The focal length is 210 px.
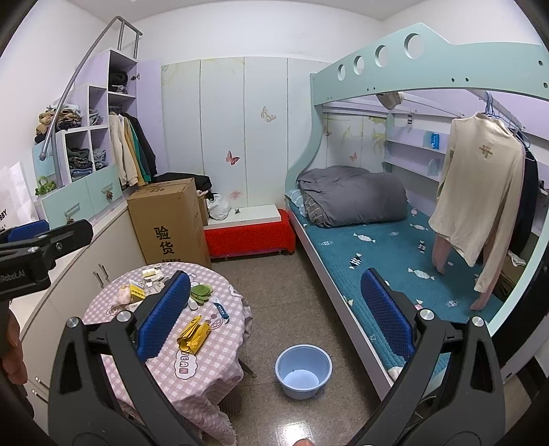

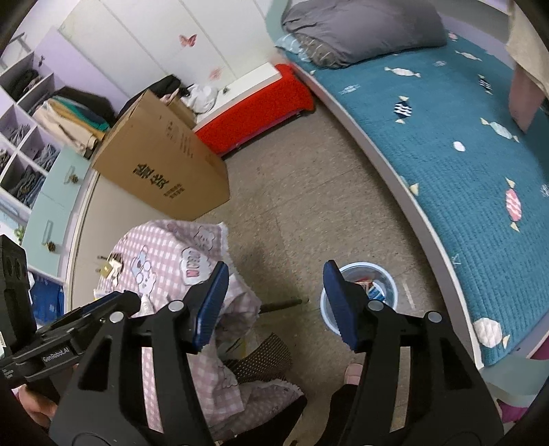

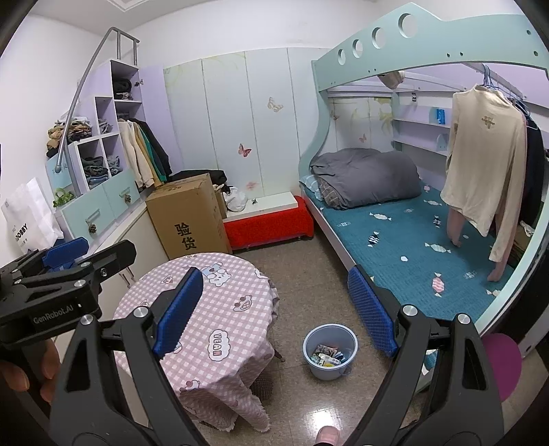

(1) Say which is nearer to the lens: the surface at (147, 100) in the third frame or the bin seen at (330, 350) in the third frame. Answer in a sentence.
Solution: Of the surface at (147, 100) in the third frame and the bin seen at (330, 350) in the third frame, the lower depth value goes to the bin seen at (330, 350) in the third frame.
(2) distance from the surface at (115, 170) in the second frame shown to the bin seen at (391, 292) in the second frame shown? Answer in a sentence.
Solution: Measured point to point, the surface at (115, 170) in the second frame shown and the bin seen at (391, 292) in the second frame shown are 1.368 m apart.
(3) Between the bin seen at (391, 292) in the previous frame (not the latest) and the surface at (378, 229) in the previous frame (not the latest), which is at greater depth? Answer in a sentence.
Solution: Between the bin seen at (391, 292) in the previous frame (not the latest) and the surface at (378, 229) in the previous frame (not the latest), the one lying at greater depth is the surface at (378, 229) in the previous frame (not the latest).
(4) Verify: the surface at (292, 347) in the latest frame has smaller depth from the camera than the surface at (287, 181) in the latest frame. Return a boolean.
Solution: True
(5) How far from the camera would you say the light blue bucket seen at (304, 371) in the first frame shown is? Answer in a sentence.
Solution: The distance between the lens and the light blue bucket seen at (304, 371) in the first frame shown is 0.868 m.
